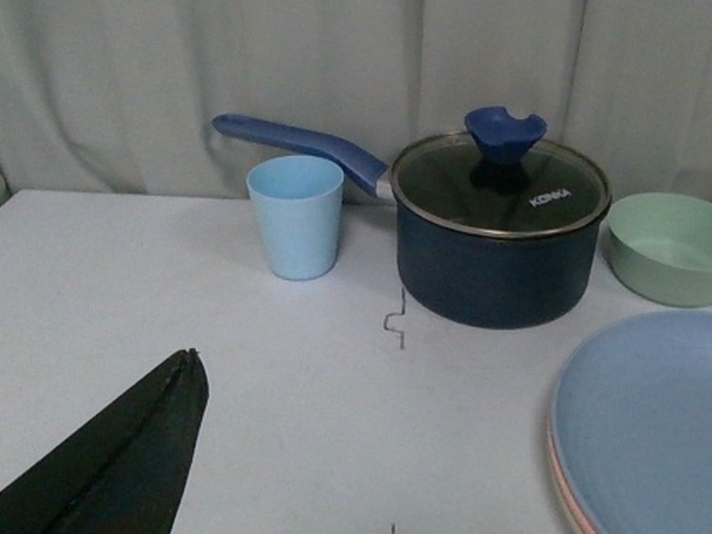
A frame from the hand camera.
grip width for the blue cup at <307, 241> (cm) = 6.4
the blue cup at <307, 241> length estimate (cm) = 10.2
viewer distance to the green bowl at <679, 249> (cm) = 59.0
